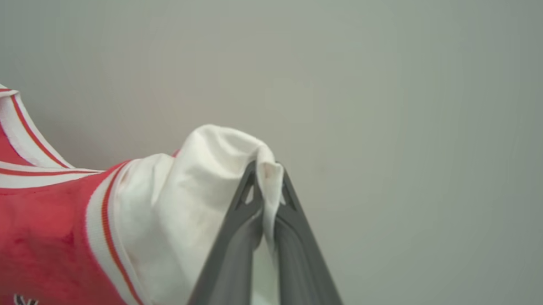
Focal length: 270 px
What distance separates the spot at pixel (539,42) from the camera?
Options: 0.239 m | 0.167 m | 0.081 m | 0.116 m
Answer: 0.239 m
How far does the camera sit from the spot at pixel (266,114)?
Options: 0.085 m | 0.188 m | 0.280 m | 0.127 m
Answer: 0.280 m
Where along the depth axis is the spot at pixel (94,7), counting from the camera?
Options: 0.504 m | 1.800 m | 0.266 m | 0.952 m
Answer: 0.266 m
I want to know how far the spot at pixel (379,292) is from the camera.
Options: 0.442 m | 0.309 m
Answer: 0.309 m
